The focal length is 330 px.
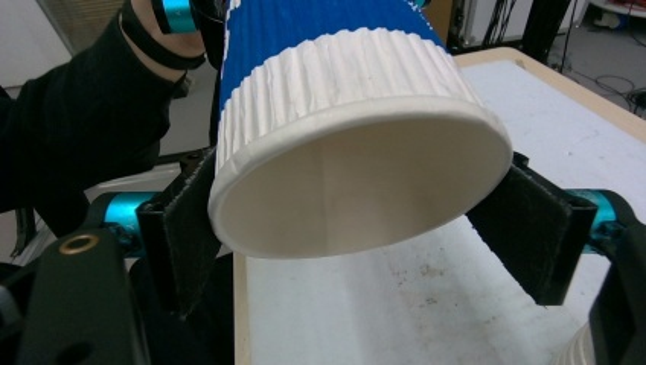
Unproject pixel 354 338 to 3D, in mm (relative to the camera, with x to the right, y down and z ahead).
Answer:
(27, 130, 276)

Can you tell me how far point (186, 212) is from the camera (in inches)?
3.03

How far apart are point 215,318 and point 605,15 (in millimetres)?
3217

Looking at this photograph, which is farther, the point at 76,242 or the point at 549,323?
the point at 549,323

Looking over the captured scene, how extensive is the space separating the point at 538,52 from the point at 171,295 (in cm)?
159.6

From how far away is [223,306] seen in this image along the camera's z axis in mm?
385

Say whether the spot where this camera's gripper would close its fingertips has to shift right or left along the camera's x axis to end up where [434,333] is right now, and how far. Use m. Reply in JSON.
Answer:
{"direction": "right", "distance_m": 0.084}

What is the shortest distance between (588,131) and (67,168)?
0.624 m

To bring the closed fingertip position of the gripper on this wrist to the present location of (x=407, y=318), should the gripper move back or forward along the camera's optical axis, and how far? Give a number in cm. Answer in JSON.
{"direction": "forward", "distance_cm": 17.0}

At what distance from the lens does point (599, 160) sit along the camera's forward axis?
0.402 metres

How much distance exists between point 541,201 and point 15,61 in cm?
316.4

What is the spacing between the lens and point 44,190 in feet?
1.095

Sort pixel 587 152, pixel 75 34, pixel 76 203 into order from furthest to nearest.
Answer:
pixel 75 34, pixel 76 203, pixel 587 152

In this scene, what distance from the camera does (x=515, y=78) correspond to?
57.0 cm

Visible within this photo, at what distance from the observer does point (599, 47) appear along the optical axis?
215.4cm

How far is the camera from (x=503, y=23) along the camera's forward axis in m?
1.210

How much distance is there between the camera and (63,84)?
0.913 ft

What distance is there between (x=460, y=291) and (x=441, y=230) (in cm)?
7.0

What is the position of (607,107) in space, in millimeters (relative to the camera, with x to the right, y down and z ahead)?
(425, -113, 489)

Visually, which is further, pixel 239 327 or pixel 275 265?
pixel 275 265

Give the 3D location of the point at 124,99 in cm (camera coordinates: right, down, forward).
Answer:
(-16.6, -7.0, 27.5)

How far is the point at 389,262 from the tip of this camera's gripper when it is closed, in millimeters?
232

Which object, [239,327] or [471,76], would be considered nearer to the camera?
[239,327]

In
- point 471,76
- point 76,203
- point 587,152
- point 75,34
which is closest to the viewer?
point 587,152

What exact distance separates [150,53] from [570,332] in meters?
0.393

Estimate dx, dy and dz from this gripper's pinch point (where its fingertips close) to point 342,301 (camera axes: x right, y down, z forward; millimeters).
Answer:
(9, 100, 189)

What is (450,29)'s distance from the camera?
2034 mm
